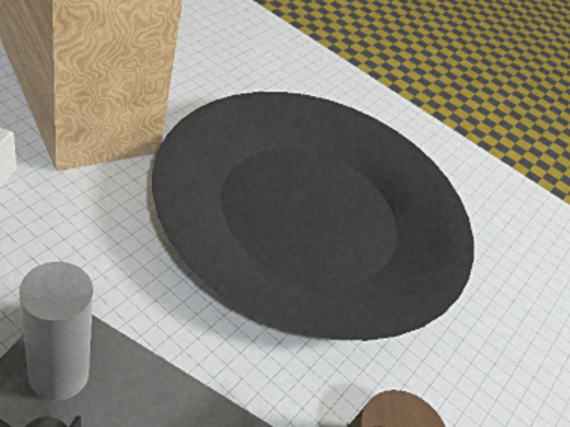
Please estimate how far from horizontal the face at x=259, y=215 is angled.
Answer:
0 deg.
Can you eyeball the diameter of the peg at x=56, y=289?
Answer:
23 millimetres.
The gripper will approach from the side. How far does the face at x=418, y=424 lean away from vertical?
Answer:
90 deg.
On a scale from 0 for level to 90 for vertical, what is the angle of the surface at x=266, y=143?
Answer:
22 deg.
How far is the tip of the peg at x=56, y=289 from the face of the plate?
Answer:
59 millimetres.
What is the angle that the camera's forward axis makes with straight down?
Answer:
45 deg.
